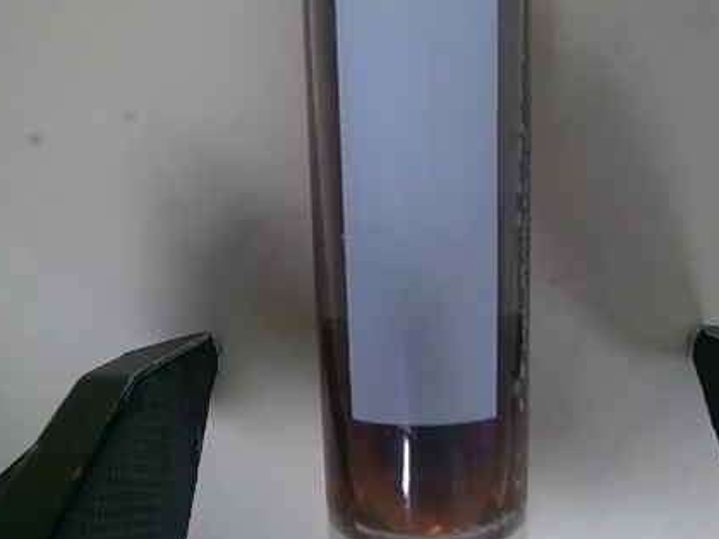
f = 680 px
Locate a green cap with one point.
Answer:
No green cap visible.
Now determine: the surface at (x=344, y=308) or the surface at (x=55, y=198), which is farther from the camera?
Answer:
surface at (x=55, y=198)
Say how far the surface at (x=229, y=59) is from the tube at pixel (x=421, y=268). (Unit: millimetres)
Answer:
46
